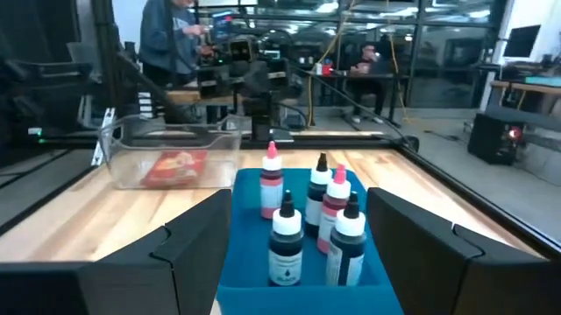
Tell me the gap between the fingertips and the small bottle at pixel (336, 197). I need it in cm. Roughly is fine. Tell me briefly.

23 cm.

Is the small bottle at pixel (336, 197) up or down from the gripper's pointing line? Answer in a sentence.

The gripper should go down.

